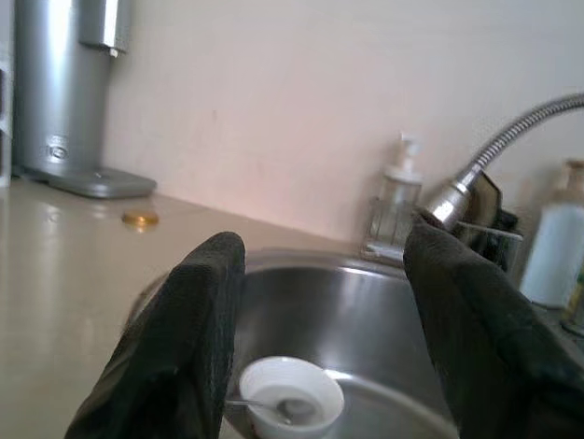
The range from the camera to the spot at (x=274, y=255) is 48.4 centimeters.
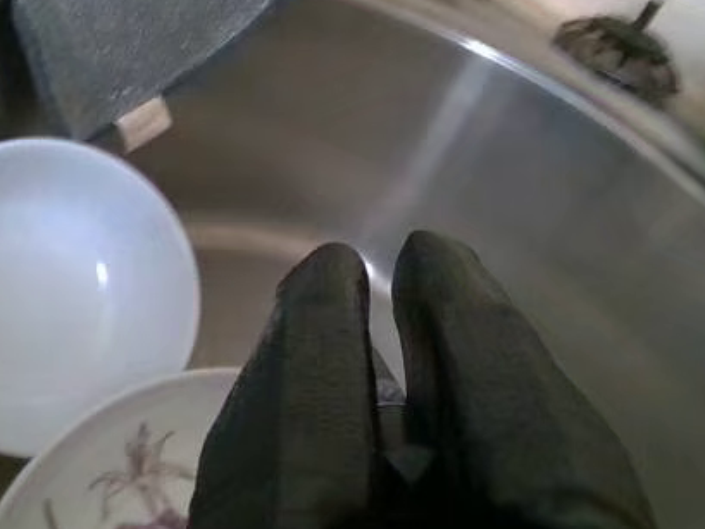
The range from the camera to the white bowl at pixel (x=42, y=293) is 30.0 centimeters.
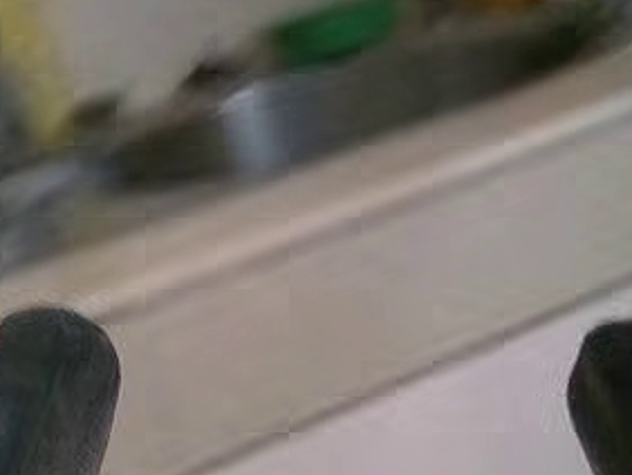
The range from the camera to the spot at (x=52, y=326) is 9.4 centimeters.
